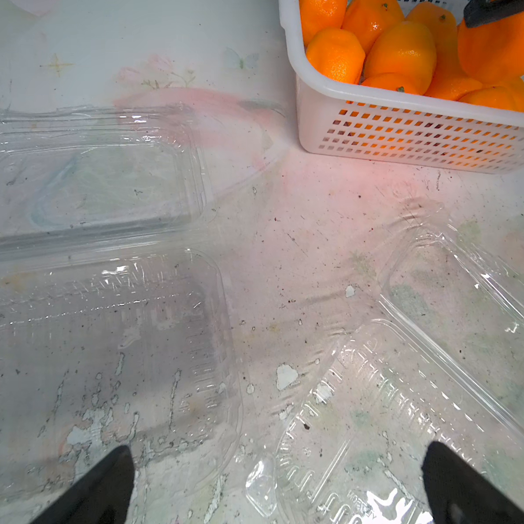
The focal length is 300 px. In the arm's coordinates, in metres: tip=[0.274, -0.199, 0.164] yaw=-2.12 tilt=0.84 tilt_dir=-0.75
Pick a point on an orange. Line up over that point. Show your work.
Orange: pixel (504, 48)
Spot straight below the gripper: (236, 415)
Offset right in the image ~ 0.174 m
Offset up in the image ~ 0.239 m
Image right, in the arm's axes = (cos(yaw), sin(yaw)) = (cos(-2.12), sin(-2.12)) = (-0.522, -0.853)
Image up, in the arm's axes = (-sin(yaw), cos(yaw)) = (0.853, -0.522)
Move = offset right * image right + offset up * image up = 0.174 * (-0.522, -0.853) + 0.239 * (0.853, -0.522) = (0.113, -0.273) m
Target = tip + move = (0.274, -0.199) + (0.113, -0.273) = (0.387, -0.472) m
Distance to move = sqrt(0.113**2 + (-0.273)**2) = 0.295 m
Lined up before the move (within 0.02 m)? 0.295 >= 0.02, so no
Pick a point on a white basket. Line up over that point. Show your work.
White basket: pixel (357, 122)
Spot straight below the gripper: (236, 415)
Offset right in the image ~ 0.095 m
Offset up in the image ~ 0.236 m
Image right, in the arm's axes = (cos(yaw), sin(yaw)) = (cos(-2.12), sin(-2.12)) = (-0.522, -0.853)
Image up, in the arm's axes = (-sin(yaw), cos(yaw)) = (0.853, -0.522)
Move = offset right * image right + offset up * image up = 0.095 * (-0.522, -0.853) + 0.236 * (0.853, -0.522) = (0.152, -0.204) m
Target = tip + move = (0.274, -0.199) + (0.152, -0.204) = (0.426, -0.403) m
Distance to move = sqrt(0.152**2 + (-0.204)**2) = 0.254 m
Lined up before the move (within 0.02 m)? 0.254 >= 0.02, so no
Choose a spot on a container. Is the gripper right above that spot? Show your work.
Container: pixel (49, 327)
Spot straight below the gripper: (236, 415)
Offset right in the image ~ -0.148 m
Offset up in the image ~ 0.062 m
Image right, in the arm's axes = (cos(yaw), sin(yaw)) = (cos(-2.12), sin(-2.12)) = (-0.522, -0.853)
Image up, in the arm's axes = (-sin(yaw), cos(yaw)) = (0.853, -0.522)
Move = offset right * image right + offset up * image up = -0.148 * (-0.522, -0.853) + 0.062 * (0.853, -0.522) = (0.130, 0.094) m
Target = tip + move = (0.274, -0.199) + (0.130, 0.094) = (0.404, -0.105) m
Distance to move = sqrt(0.130**2 + 0.094**2) = 0.160 m
Lined up (within 0.02 m)? 0.160 >= 0.02, so no
